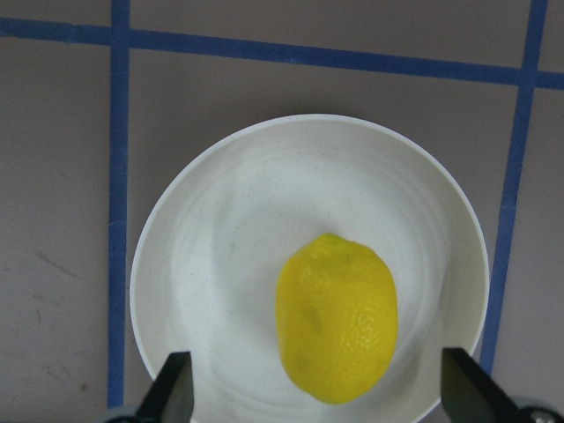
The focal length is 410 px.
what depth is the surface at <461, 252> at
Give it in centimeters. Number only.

24

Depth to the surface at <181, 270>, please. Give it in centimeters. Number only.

24

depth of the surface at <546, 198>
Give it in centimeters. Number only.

25

